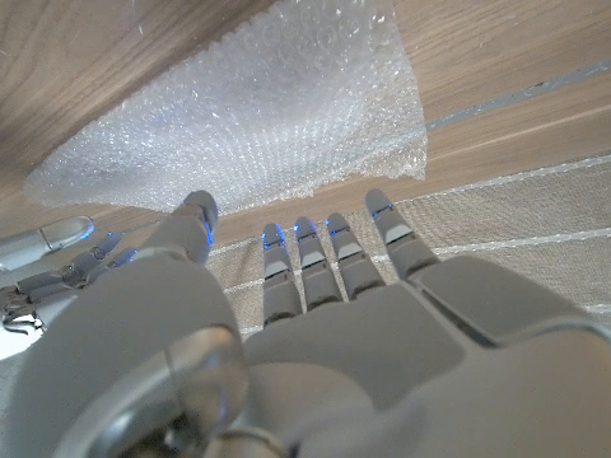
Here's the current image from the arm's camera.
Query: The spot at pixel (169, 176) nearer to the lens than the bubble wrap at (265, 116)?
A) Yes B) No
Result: B
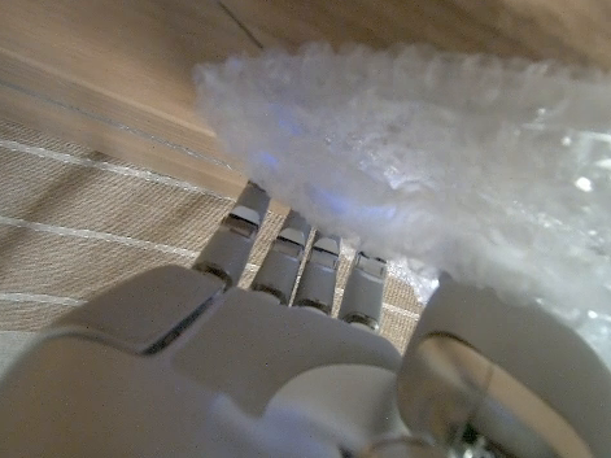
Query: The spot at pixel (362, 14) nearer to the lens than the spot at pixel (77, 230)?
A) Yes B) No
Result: A
